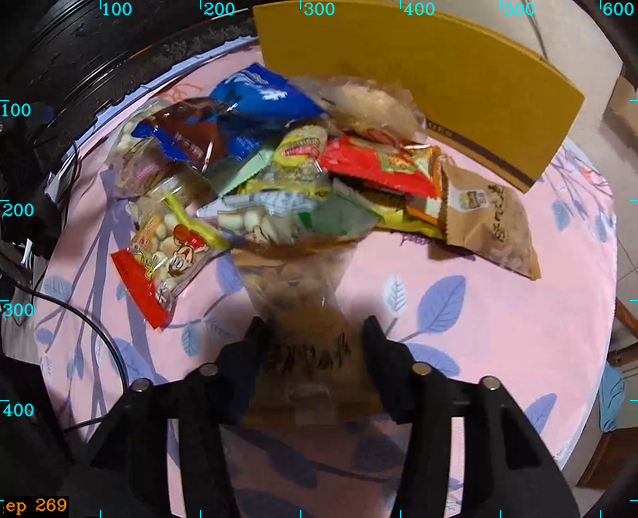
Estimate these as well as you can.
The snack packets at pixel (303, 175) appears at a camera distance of 13.1 cm.
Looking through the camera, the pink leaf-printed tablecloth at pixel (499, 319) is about 11.8 cm away.
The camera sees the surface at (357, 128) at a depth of 13.7 cm.
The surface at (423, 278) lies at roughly 13.5 cm from the camera.
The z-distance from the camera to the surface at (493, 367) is 10.6 cm.
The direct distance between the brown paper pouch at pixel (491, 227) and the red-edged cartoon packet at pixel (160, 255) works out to 20.0 cm.
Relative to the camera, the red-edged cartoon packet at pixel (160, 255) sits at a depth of 13.4 cm.
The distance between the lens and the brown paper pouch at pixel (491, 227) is 11.2 cm.
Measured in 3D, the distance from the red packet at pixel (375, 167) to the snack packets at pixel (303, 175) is 4.1 cm.
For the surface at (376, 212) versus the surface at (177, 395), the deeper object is the surface at (376, 212).
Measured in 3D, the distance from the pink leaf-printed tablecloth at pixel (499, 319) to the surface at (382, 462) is 10.8 cm.
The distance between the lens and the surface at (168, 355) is 12.3 cm.
